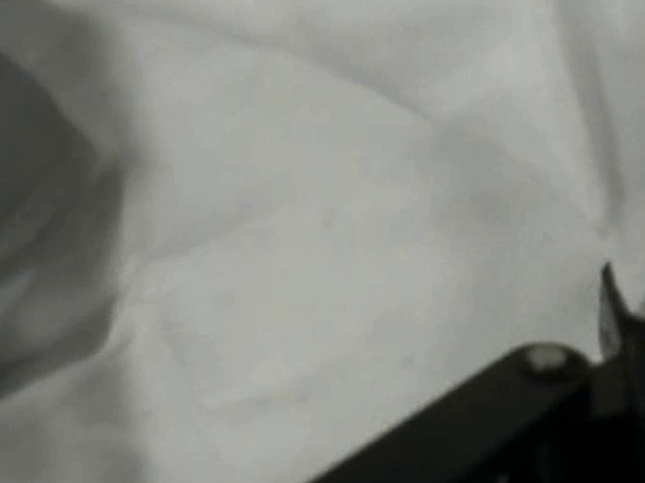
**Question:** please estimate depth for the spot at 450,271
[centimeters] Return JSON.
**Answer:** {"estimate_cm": 20.1}

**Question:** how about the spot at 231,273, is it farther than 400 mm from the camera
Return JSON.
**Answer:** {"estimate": false}

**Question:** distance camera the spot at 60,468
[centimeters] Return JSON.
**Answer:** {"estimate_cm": 26.2}

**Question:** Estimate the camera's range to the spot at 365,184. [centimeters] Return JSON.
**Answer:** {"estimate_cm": 20.9}

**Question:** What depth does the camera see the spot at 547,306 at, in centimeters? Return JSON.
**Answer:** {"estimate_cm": 19.0}

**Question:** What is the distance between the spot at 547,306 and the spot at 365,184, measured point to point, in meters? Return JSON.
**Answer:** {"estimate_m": 0.050}

